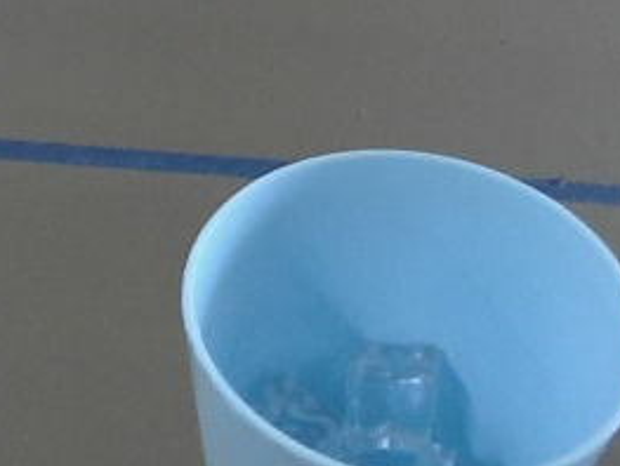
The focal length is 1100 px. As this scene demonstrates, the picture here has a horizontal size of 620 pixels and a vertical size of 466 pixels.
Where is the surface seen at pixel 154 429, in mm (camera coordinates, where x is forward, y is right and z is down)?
(264, -38, 48)

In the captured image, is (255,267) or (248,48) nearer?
(255,267)

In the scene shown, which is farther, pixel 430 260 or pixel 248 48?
pixel 248 48

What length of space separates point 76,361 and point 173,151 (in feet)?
0.291

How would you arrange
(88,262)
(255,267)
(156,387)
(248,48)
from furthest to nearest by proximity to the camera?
(248,48) → (88,262) → (156,387) → (255,267)

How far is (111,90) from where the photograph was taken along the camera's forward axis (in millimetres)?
364

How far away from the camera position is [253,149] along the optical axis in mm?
347

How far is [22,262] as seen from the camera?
30.1cm

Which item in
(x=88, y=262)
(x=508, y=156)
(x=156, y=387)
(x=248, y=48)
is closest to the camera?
(x=156, y=387)

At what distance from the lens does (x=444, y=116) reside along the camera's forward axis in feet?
1.210

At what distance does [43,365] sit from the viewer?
0.276m

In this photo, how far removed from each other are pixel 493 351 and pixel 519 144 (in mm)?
151

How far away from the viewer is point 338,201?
0.693 feet

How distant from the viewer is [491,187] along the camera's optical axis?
0.678 feet

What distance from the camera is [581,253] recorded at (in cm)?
19.6

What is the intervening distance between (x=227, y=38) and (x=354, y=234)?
19.3 centimetres

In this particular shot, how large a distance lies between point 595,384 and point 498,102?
196 mm

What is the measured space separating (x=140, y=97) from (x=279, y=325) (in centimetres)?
16.3

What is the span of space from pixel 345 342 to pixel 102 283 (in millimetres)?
94

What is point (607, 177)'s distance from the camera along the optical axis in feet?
1.151

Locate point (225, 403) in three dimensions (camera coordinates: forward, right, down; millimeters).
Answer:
(164, -13, 26)

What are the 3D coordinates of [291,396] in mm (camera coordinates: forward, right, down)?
(226, -4, 34)
